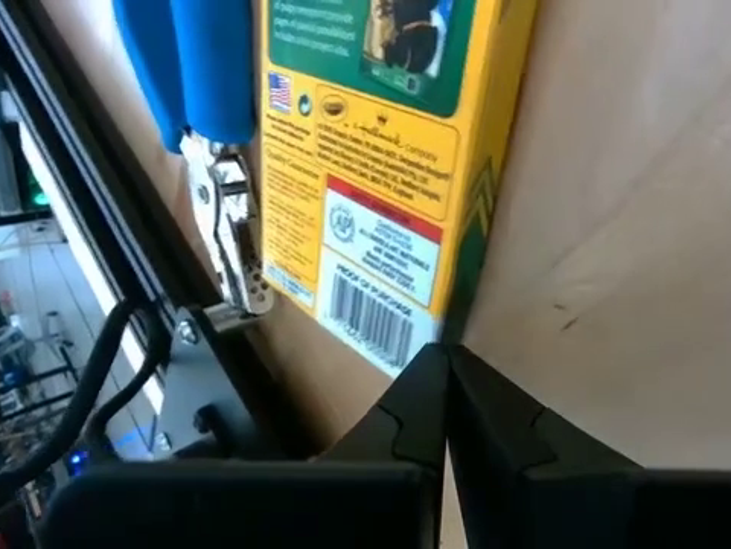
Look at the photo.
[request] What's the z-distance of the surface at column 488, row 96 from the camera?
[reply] 0.085 m.
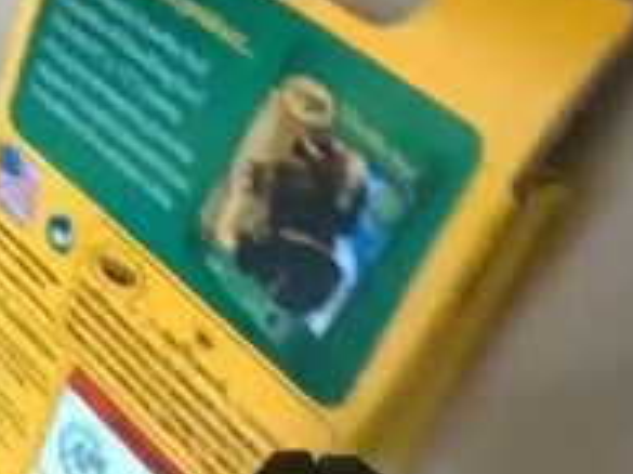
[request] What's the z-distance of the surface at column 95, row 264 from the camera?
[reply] 0.136 m.
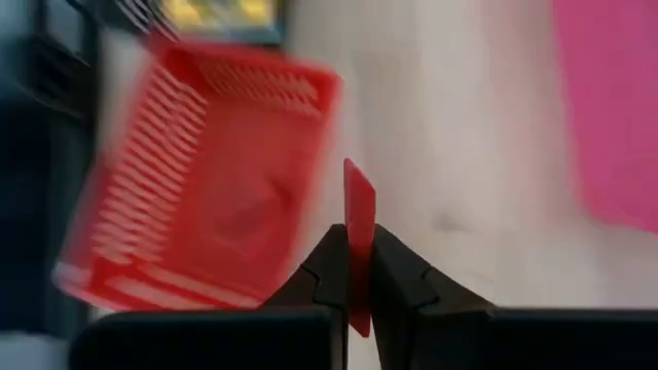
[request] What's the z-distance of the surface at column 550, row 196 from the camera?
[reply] 0.211 m.
